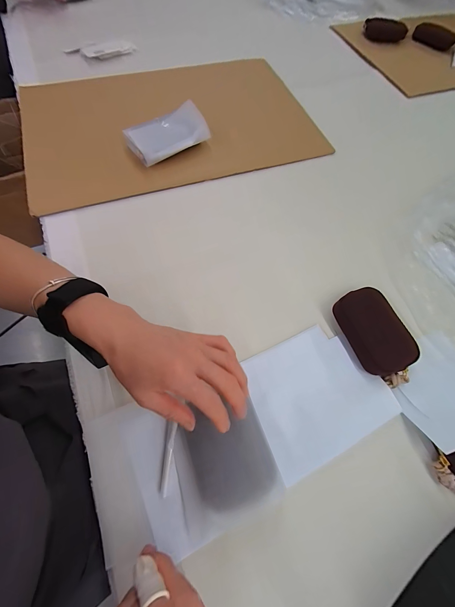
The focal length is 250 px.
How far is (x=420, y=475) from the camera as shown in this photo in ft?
0.944

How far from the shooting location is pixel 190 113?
451 mm

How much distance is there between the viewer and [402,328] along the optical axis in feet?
1.110

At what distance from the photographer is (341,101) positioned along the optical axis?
0.623m

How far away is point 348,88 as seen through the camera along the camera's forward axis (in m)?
0.632

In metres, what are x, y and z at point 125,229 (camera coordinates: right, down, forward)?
(-0.171, -0.124, 0.416)

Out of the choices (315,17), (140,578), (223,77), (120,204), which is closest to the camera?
(140,578)

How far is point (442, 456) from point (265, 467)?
8.18 inches

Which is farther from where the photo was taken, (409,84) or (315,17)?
(315,17)

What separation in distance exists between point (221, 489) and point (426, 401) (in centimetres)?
27.4

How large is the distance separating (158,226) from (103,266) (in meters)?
0.111

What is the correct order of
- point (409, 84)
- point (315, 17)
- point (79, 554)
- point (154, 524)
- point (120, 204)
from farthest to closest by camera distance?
1. point (315, 17)
2. point (409, 84)
3. point (120, 204)
4. point (79, 554)
5. point (154, 524)

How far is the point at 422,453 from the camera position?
0.297m

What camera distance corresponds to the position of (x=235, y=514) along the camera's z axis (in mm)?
250

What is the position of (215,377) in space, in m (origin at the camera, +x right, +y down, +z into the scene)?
(-0.011, 0.066, 0.223)

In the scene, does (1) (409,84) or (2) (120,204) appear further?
(1) (409,84)

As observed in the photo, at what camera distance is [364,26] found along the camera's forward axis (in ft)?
2.280

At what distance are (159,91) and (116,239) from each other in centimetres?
47.8

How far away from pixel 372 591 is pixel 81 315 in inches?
15.65

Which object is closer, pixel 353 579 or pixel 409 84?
pixel 353 579

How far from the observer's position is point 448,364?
1.112 feet

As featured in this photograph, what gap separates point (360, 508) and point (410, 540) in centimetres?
4.9

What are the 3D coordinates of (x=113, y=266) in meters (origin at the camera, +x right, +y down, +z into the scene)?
(-0.180, -0.059, 0.392)
